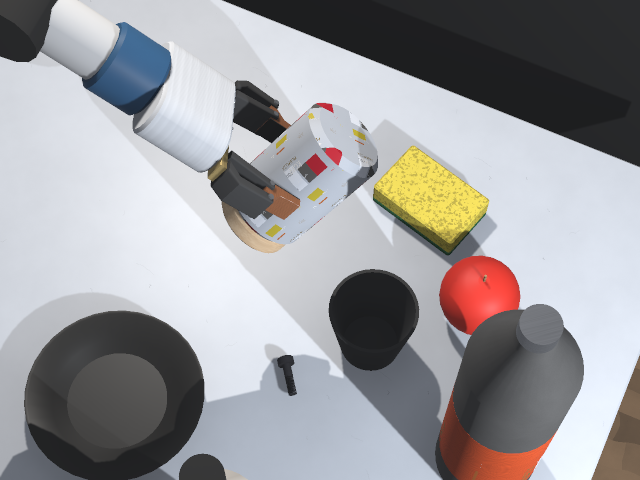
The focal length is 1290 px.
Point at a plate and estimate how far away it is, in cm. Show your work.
Location: (114, 396)
Endpoints: (25, 395), (204, 395)
Span in pixels = 204 − 25 = 179 px
Physical span ≈ 16.0 cm
Distance = focal length × physical span ÷ span in pixels = 1290 × 16.0 ÷ 179 = 115.3 cm
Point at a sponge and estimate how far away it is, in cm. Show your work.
Location: (430, 200)
Endpoints: (389, 169), (471, 230)
Span in pixels = √((471 − 389)² + (230 − 169)²) = 102 px
Physical span ≈ 9.9 cm
Distance = focal length × physical span ÷ span in pixels = 1290 × 9.9 ÷ 102 = 125.2 cm
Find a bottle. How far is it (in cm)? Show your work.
Location: (509, 396)
Endpoints: (456, 380), (566, 414)
Span in pixels = √((566 − 456)² + (414 − 380)²) = 115 px
Physical span ≈ 8.5 cm
Distance = focal length × physical span ÷ span in pixels = 1290 × 8.5 ÷ 115 = 95.3 cm
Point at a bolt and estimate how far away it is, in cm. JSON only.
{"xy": [288, 373], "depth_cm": 116.9}
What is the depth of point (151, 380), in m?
1.173
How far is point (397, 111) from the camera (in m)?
1.305
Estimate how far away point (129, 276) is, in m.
1.223
